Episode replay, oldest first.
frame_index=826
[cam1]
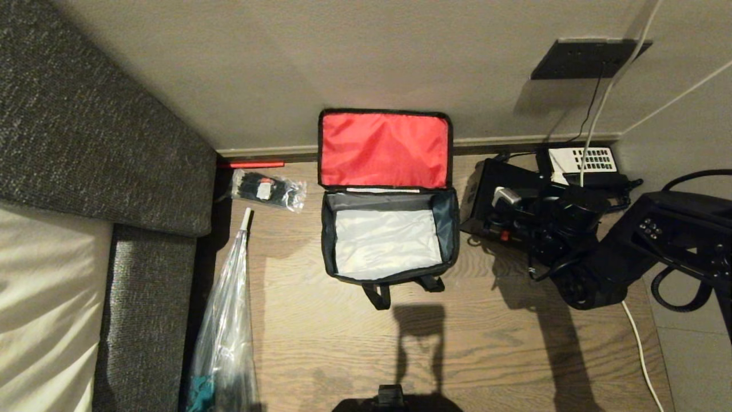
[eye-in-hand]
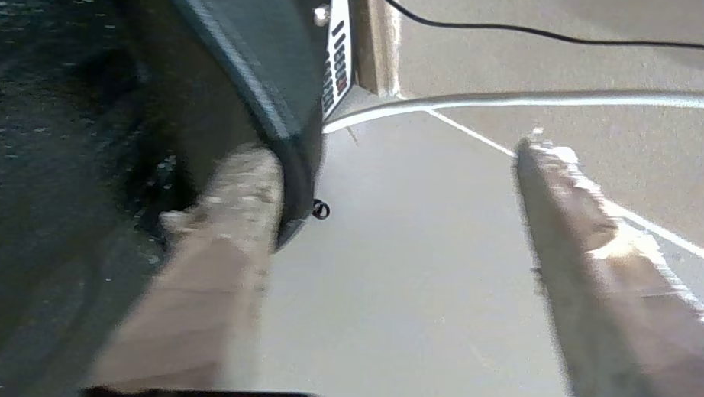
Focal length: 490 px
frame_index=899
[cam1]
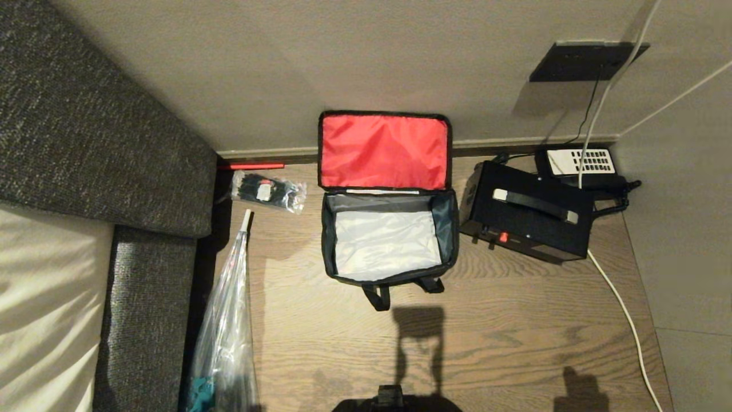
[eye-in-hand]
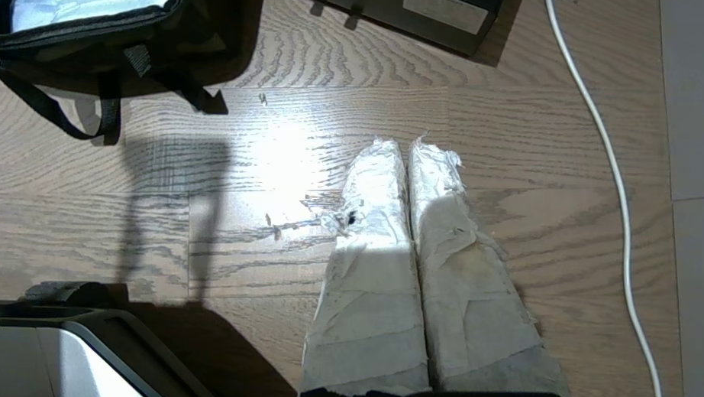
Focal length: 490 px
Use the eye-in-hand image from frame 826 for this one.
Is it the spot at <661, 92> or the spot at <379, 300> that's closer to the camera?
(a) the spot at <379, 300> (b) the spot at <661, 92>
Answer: (b) the spot at <661, 92>
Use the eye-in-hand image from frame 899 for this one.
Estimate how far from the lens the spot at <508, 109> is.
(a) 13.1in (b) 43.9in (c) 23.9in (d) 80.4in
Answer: (c) 23.9in
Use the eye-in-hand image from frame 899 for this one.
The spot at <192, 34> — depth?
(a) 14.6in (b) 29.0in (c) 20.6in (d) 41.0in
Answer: (c) 20.6in
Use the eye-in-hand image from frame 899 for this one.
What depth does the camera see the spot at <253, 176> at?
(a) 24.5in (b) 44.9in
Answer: (a) 24.5in
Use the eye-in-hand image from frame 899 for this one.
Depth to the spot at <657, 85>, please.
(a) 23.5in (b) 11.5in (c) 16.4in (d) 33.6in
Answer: (a) 23.5in
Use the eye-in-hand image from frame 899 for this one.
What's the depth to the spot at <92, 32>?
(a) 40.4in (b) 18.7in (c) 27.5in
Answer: (b) 18.7in
